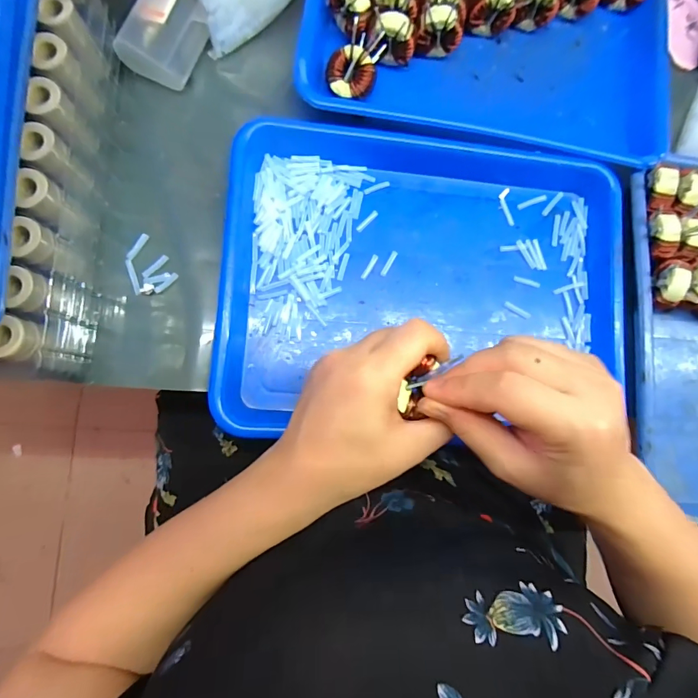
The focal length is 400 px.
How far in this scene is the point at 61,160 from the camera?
275mm

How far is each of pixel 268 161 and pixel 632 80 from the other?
0.351m

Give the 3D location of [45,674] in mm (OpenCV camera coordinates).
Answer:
(-174, 187, 229)

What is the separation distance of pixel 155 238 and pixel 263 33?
20.8 centimetres

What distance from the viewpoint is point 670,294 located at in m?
0.336

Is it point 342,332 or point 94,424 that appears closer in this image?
point 342,332

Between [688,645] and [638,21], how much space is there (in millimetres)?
514

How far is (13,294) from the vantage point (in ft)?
0.816

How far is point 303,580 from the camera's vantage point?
8.34 inches

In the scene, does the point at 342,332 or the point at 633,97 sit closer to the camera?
the point at 342,332

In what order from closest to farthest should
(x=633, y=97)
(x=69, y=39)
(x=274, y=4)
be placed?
(x=69, y=39)
(x=274, y=4)
(x=633, y=97)

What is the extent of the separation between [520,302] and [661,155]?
0.173m

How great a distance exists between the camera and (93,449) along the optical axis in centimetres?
98.1

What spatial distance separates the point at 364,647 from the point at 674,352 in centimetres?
36.9

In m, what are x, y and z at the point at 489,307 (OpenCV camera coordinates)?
(0.124, -0.037, 0.351)

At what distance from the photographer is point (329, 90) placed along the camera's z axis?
0.341 m

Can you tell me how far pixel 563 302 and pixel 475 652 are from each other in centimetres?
28.4

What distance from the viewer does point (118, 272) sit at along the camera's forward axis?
1.083 feet

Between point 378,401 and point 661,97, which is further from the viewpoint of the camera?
point 661,97

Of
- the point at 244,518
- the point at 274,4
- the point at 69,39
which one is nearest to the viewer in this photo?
the point at 244,518

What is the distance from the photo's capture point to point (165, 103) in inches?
13.25

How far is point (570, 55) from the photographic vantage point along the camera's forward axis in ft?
1.266

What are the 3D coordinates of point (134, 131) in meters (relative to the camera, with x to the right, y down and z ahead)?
(-0.179, -0.182, 0.332)
